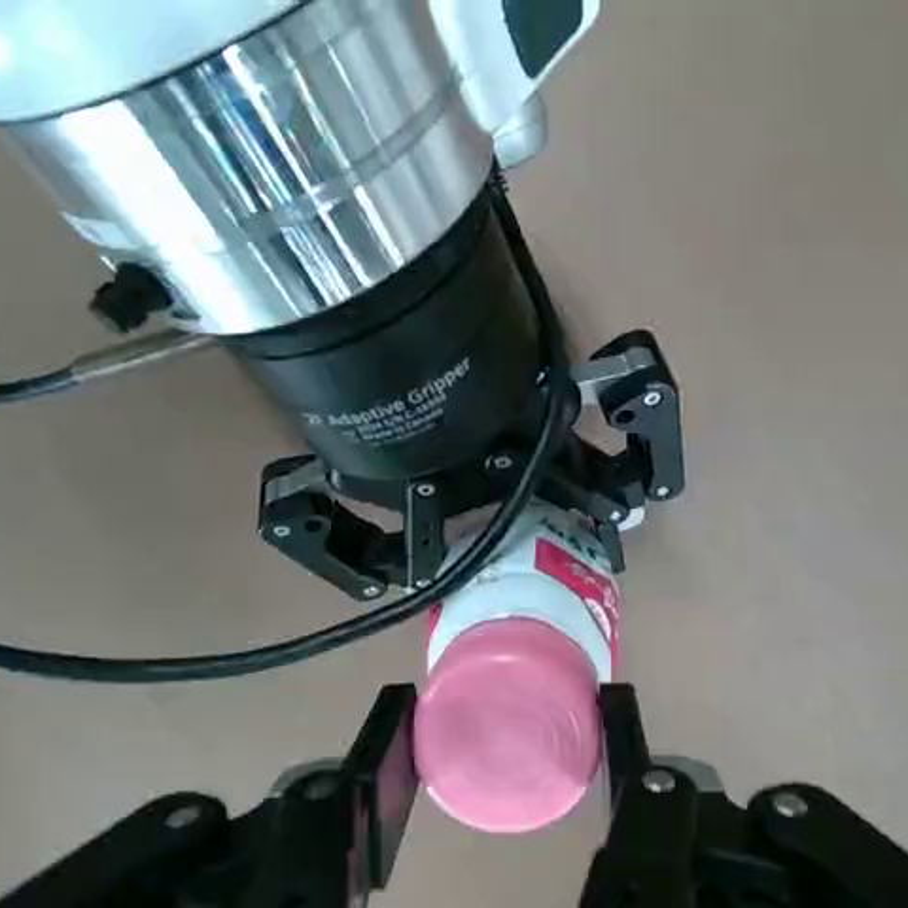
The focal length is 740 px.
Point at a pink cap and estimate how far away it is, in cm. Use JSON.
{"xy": [507, 740], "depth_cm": 14.7}
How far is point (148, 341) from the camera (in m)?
0.20
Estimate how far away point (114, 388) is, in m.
0.34
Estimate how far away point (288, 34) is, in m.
0.11
